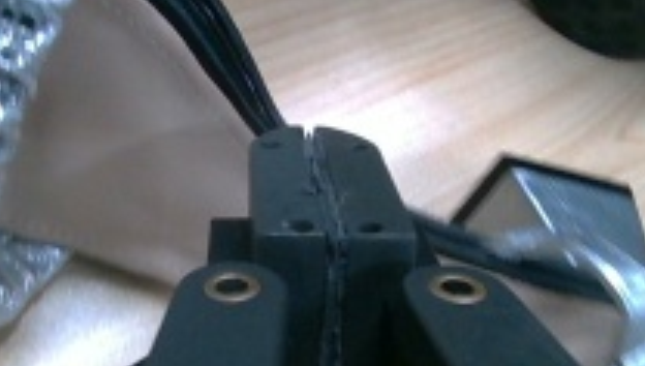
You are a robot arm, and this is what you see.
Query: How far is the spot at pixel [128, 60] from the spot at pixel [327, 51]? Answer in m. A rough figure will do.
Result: Approx. 0.13 metres
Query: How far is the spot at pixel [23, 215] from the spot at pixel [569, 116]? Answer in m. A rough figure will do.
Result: Approx. 0.22 metres
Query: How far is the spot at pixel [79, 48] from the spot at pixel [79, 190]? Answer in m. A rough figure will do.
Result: Approx. 0.04 metres
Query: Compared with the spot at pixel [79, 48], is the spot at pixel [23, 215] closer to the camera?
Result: Nope
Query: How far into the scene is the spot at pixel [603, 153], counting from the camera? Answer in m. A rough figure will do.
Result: Approx. 0.28 metres
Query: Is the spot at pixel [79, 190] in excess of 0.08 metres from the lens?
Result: Yep
